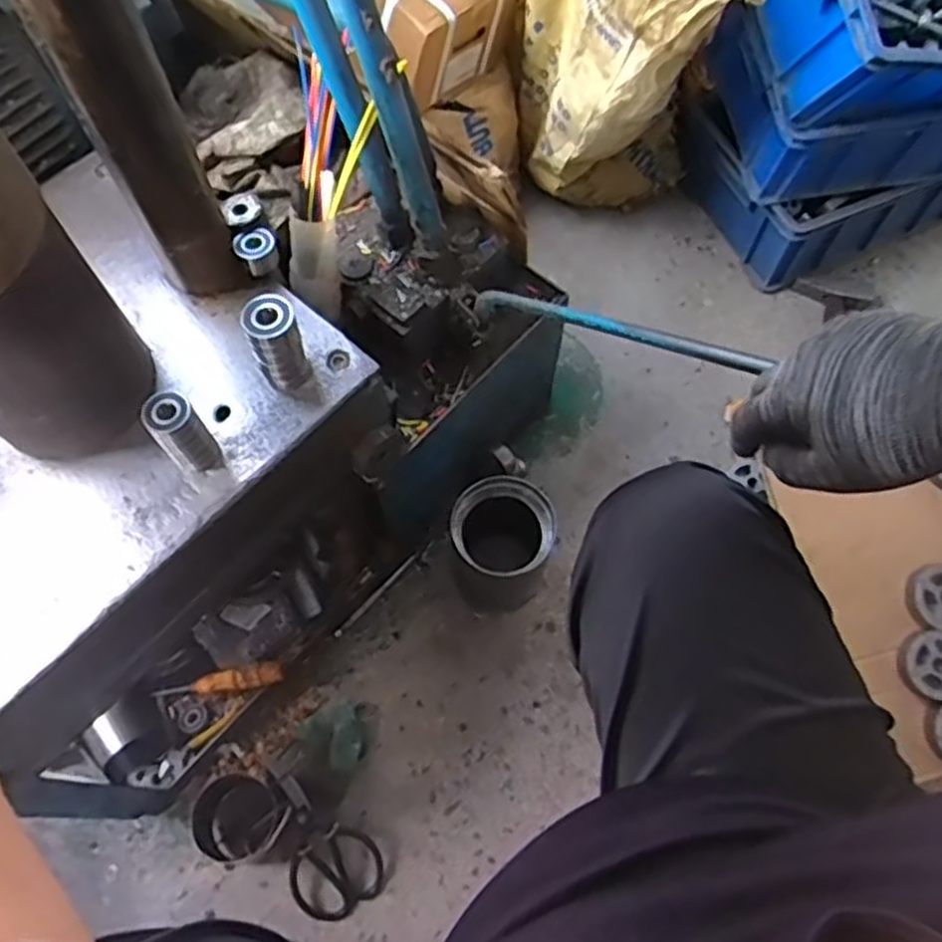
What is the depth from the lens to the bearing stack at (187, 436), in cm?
57.6
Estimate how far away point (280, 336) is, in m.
0.588
